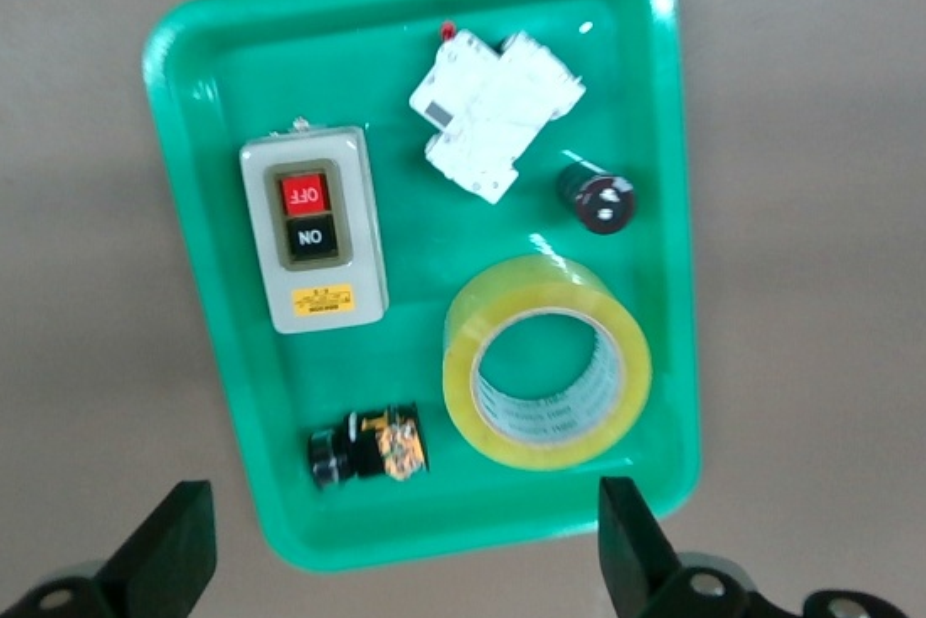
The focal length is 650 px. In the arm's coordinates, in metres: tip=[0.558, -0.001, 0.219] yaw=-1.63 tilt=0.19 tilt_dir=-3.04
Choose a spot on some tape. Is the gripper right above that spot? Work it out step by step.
Tape: pixel (563, 430)
Going straight down, the gripper lands at: (419, 251)
Offset right in the image ≈ 0.078 m
Offset up in the image ≈ -0.098 m
Image right, in the arm's axes = (cos(yaw), sin(yaw)) = (cos(-1.63), sin(-1.63)) = (-0.059, -0.998)
Image up, in the arm's axes = (-sin(yaw), cos(yaw)) = (0.998, -0.059)
Move = offset right * image right + offset up * image up = 0.078 * (-0.059, -0.998) + (-0.098) * (0.998, -0.059) = (-0.102, -0.072) m
Target = tip + move = (0.558, -0.001) + (-0.102, -0.072) = (0.456, -0.073) m
Distance to move = sqrt((-0.102)^2 + (-0.072)^2) = 0.125 m
Lined up (within 0.02 m)? 0.125 >= 0.02, so no
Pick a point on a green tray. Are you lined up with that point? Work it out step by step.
Green tray: pixel (327, 51)
Going straight down, the gripper lands at: (419, 251)
Offset right in the image ≈ -0.045 m
Offset up in the image ≈ 0.111 m
Image right, in the arm's axes = (cos(yaw), sin(yaw)) = (cos(-1.63), sin(-1.63)) = (-0.059, -0.998)
Image up, in the arm's axes = (-sin(yaw), cos(yaw)) = (0.998, -0.059)
Move = offset right * image right + offset up * image up = -0.045 * (-0.059, -0.998) + 0.111 * (0.998, -0.059) = (0.113, 0.038) m
Target = tip + move = (0.558, -0.001) + (0.113, 0.038) = (0.671, 0.037) m
Distance to move = sqrt(0.113^2 + 0.038^2) = 0.119 m
Lined up (within 0.02 m)? 0.119 >= 0.02, so no
